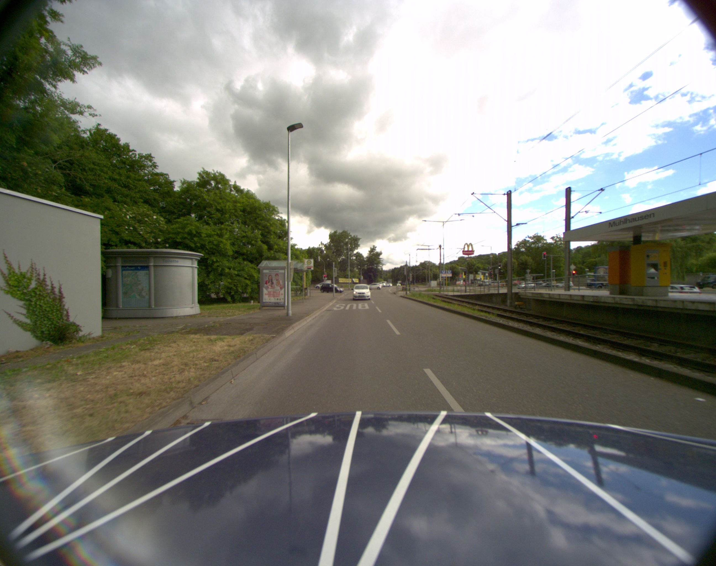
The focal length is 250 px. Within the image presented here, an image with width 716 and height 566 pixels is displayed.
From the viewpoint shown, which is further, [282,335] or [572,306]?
[572,306]

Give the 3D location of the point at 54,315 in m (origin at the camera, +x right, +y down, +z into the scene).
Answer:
(-7.32, 0.71, 6.04)

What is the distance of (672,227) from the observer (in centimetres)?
762

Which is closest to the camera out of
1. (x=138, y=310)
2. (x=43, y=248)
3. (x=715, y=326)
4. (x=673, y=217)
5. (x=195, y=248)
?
(x=43, y=248)

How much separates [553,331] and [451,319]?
12.1 feet

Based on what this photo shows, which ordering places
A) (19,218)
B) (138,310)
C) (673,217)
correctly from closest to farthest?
(19,218)
(673,217)
(138,310)

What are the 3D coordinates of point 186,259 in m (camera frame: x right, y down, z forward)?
(-7.58, -1.14, 11.01)

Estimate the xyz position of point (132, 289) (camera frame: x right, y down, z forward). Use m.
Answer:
(-9.47, 0.17, 10.49)

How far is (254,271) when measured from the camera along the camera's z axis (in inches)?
761

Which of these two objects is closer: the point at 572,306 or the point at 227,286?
the point at 572,306

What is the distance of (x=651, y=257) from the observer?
920cm

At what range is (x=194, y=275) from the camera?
11.7 meters

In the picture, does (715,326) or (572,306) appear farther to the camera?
(572,306)

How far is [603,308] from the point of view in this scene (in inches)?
346

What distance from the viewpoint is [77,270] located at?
657cm

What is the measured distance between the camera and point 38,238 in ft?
18.9

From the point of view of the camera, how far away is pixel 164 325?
31.7 feet

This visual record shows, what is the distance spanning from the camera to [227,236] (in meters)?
18.2

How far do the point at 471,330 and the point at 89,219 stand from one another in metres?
11.7

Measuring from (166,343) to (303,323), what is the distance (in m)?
4.31

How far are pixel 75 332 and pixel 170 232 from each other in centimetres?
1397

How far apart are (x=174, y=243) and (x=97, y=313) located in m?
11.1

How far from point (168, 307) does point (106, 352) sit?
511 cm
